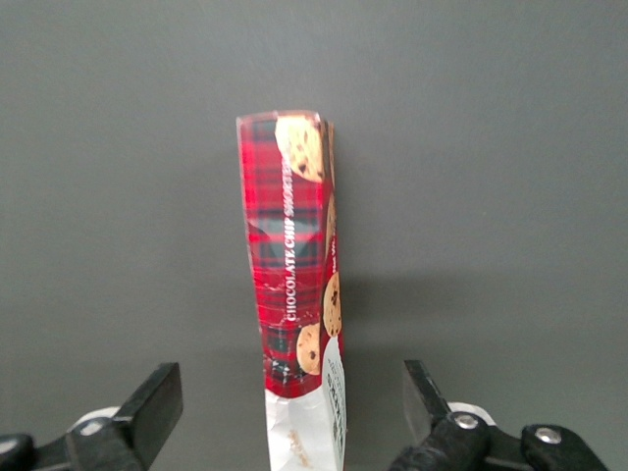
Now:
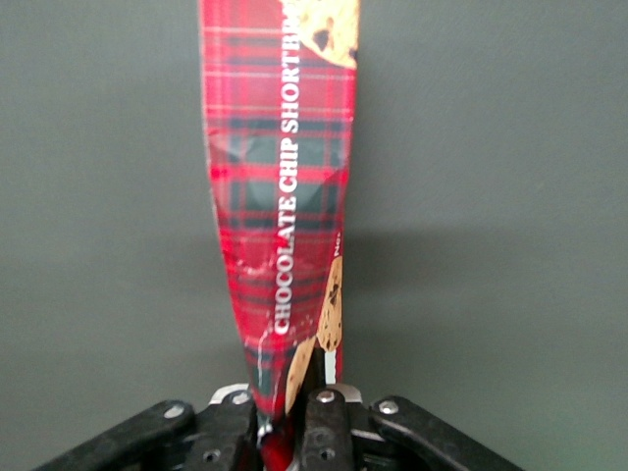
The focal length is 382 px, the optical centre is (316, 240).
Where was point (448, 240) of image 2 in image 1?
[412, 260]
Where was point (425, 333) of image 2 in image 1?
[399, 325]
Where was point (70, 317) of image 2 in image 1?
[155, 315]
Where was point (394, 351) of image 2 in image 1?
[378, 339]
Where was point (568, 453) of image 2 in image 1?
[508, 416]
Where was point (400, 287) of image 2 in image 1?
[381, 292]
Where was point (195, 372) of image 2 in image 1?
[239, 354]
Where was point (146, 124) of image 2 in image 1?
[214, 187]
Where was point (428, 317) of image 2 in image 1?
[401, 314]
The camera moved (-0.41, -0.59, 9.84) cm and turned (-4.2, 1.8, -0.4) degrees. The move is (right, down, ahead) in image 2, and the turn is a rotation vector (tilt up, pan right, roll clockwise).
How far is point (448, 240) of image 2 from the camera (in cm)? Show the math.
Same point in image 1: (412, 260)
Lens distortion: small
Without the rotation = (412, 260) rotated by (4.2, -1.8, 0.4) degrees = (399, 233)
Parallax in x = 399 - 448 = -49 px
Pixels from centre = 399 - 316 = 83 px
Depth = (focal length * move right - pixels from centre * move ahead) / parallax = (382 * (-0.41) - 83 * 9.84) / (-49) = (-156.62 - 816.72) / (-49) = -973.34 / (-49) = 19.9 cm
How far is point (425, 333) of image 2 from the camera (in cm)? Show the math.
Same point in image 1: (399, 325)
Lens distortion: small
Without the rotation = (399, 325) rotated by (4.2, -1.8, 0.4) degrees = (385, 296)
Parallax in x = 385 - 425 = -40 px
Pixels from centre = 385 - 316 = 69 px
Depth = (focal length * move right - pixels from centre * move ahead) / parallax = (382 * (-0.41) - 69 * 9.84) / (-40) = (-156.62 - 678.96) / (-40) = -835.58 / (-40) = 20.9 cm
